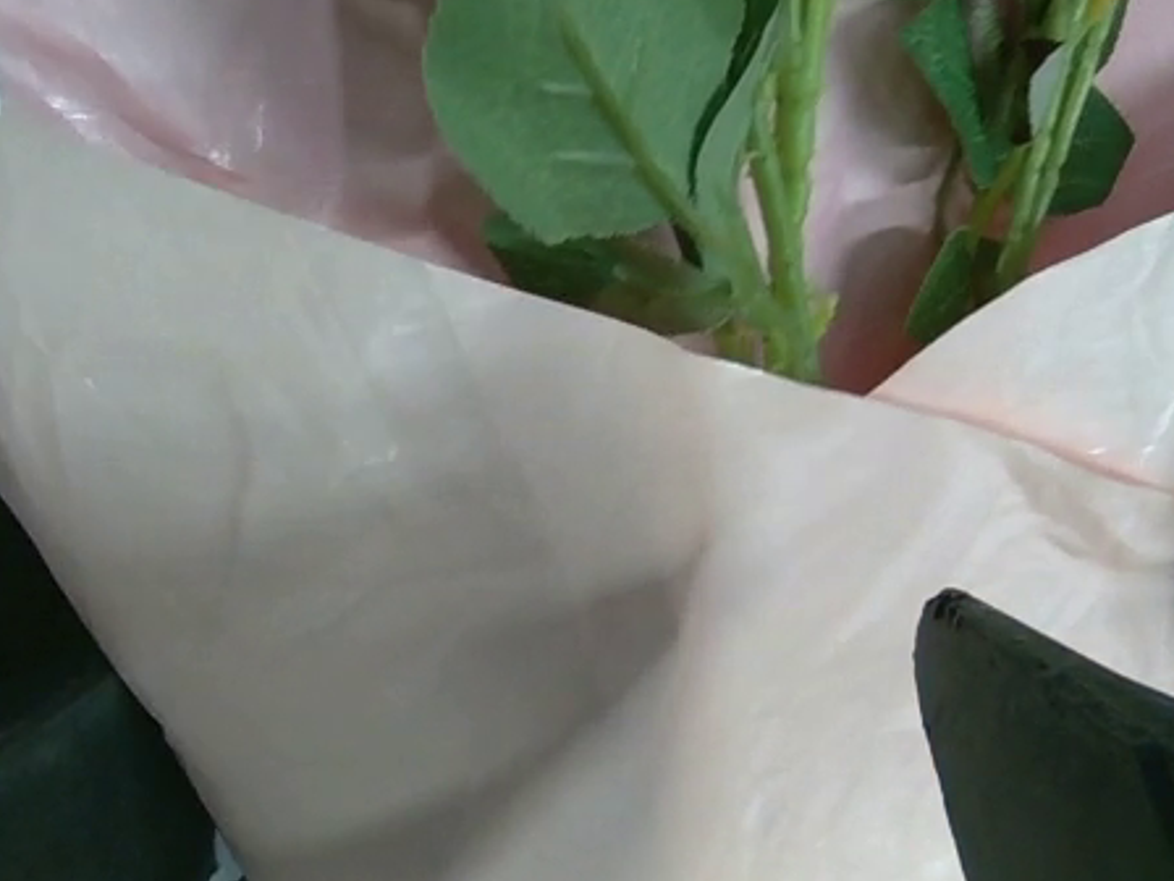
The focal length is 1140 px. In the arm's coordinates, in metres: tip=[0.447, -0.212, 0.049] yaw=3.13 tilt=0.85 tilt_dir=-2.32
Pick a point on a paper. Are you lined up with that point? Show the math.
Paper: at (504, 567)
Going straight down, the gripper lands at: (577, 607)
Offset right in the image ≈ -0.013 m
Offset up in the image ≈ 0.010 m
Image right, in the arm's axes = (cos(yaw), sin(yaw)) = (cos(3.13), sin(3.13)) = (-1.000, 0.012)
Image up, in the arm's axes = (-sin(yaw), cos(yaw)) = (-0.012, -1.000)
Move = offset right * image right + offset up * image up = -0.013 * (-1.000, 0.012) + 0.010 * (-0.012, -1.000) = (0.013, -0.010) m
New position = tip + move = (0.447, -0.212) + (0.013, -0.010) = (0.460, -0.222) m
Length of the move = sqrt(0.013^2 + (-0.010)^2) = 0.016 m
Lined up (within 0.02 m)? 0.016 < 0.02, so yes
